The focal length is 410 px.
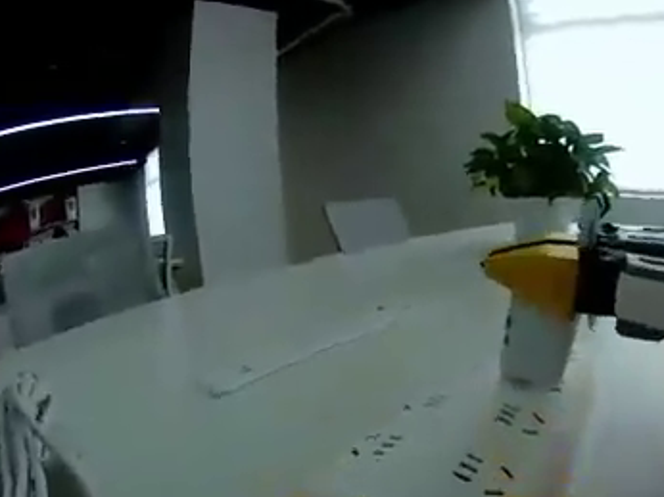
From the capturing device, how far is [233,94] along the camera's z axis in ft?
8.97

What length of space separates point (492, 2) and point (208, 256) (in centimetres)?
251.5

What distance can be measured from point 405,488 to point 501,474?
0.04 m

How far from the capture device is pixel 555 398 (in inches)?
6.95

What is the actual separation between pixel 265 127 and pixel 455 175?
4.641 ft

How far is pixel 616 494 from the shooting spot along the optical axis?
0.398ft

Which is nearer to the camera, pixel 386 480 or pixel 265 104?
pixel 386 480

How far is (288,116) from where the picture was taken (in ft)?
12.18

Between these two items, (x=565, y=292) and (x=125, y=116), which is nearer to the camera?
(x=565, y=292)

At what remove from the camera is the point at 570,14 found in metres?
1.93

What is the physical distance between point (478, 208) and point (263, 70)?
189.8cm

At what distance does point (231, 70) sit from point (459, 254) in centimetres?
248.8

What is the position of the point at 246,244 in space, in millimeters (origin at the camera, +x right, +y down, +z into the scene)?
(-601, -39, 2819)

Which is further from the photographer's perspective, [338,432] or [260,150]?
[260,150]

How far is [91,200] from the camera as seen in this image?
4.43 meters

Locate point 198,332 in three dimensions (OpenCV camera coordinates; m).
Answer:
(-0.178, 0.102, 0.505)

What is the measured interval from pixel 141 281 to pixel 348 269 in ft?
1.95

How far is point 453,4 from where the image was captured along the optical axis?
7.962ft

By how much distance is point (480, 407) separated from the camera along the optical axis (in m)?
0.18

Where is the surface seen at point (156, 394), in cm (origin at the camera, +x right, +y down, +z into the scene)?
(-16.1, 11.8, 31.9)

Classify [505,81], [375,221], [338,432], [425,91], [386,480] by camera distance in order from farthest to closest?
[425,91] > [505,81] > [375,221] > [338,432] > [386,480]

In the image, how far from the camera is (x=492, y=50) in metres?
2.29

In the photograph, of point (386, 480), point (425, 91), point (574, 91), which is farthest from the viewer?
point (425, 91)
